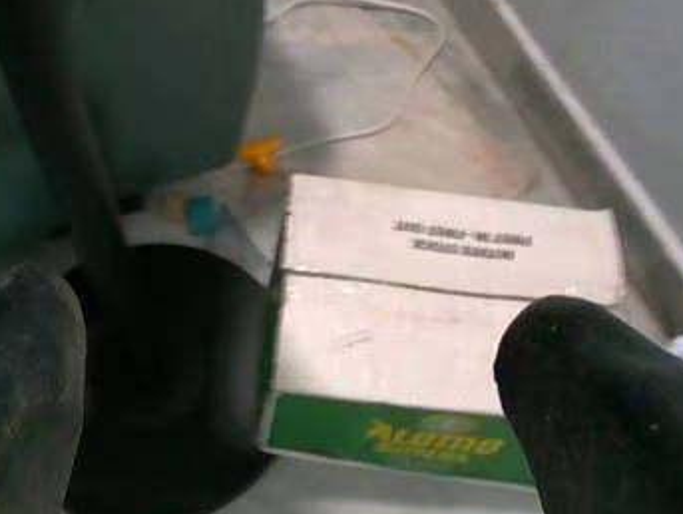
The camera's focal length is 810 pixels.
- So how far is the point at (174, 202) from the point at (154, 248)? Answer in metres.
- 0.066 m
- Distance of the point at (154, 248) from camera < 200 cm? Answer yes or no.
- Yes
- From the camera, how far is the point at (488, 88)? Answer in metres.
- 0.990 m
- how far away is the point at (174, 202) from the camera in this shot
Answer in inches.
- 34.6 in
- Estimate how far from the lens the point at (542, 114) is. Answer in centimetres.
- 92.8 cm
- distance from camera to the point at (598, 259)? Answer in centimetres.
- 67.9 cm
